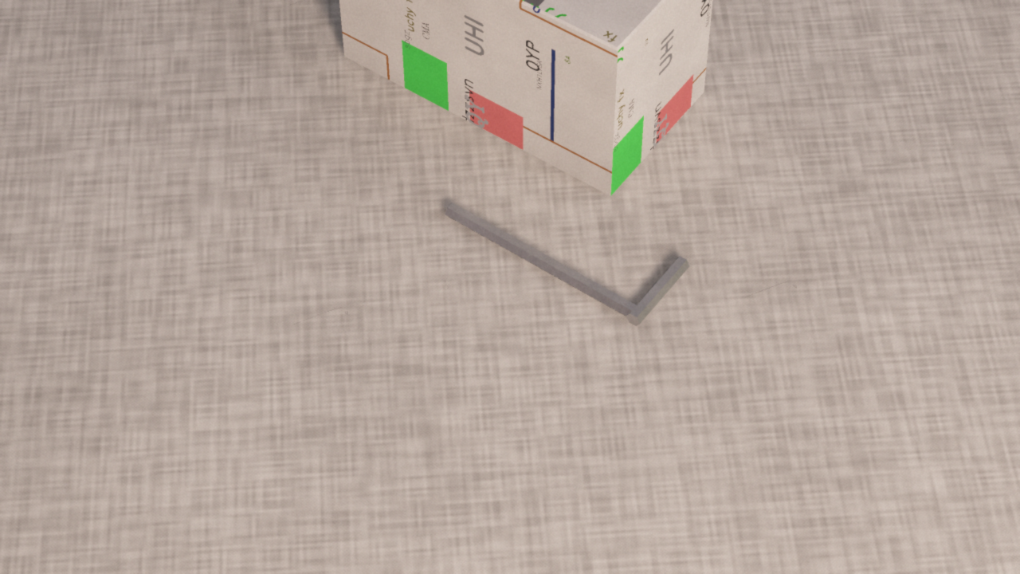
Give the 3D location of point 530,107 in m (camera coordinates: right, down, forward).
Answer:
(0.007, -0.065, 0.784)

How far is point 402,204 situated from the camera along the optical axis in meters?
0.79

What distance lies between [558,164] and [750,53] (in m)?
0.10

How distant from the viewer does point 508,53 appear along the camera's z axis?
2.527 feet

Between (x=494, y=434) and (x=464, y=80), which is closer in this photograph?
(x=494, y=434)

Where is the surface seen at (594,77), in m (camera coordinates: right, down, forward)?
(0.029, -0.072, 0.749)

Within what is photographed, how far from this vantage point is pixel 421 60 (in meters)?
0.81

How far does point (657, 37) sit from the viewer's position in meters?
0.76

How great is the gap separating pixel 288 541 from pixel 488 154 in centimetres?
17.9

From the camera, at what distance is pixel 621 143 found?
0.78 m

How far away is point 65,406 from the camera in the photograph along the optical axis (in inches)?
28.93

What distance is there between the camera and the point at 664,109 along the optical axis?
31.31 inches

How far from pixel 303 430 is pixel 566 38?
161mm

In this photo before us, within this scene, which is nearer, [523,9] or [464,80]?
[523,9]

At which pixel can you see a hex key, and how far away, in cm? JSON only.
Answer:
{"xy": [571, 275], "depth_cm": 76.2}

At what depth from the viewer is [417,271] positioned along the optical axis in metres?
0.77

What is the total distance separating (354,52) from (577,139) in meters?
0.10
